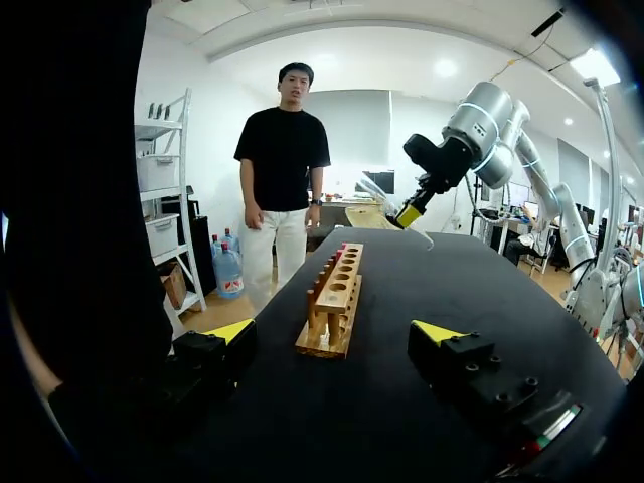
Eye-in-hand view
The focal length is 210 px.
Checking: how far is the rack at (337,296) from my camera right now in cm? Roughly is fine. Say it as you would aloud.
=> Twenty-five centimetres.
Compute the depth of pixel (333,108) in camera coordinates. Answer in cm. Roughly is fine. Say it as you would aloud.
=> Two hundred fifty-three centimetres.
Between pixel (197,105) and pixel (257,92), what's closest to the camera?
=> Pixel (197,105).
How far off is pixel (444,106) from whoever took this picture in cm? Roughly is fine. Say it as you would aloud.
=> Two hundred fifteen centimetres.
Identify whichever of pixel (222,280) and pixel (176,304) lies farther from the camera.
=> Pixel (222,280).
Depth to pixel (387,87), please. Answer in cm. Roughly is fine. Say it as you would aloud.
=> Two hundred twelve centimetres.
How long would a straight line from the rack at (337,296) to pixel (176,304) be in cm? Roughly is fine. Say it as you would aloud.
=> One hundred forty-nine centimetres.
